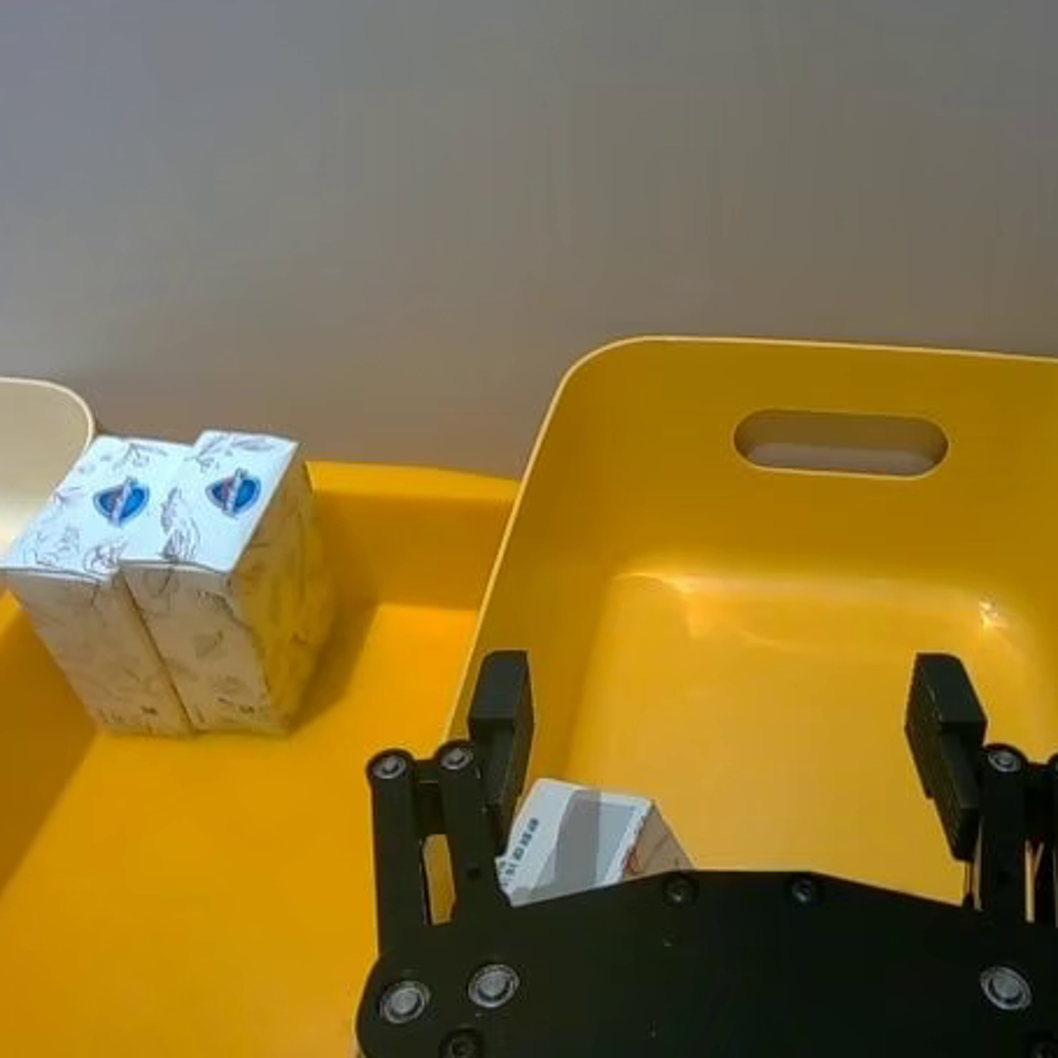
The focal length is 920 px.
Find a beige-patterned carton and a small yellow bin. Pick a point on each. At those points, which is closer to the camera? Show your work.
Beige-patterned carton: pixel (224, 569), depth ≈ 27.5 cm
Small yellow bin: pixel (721, 614), depth ≈ 38.8 cm
Depths: 27.5 < 38.8
Answer: beige-patterned carton
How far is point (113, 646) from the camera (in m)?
0.30
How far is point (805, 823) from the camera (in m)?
0.33
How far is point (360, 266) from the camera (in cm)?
32.3
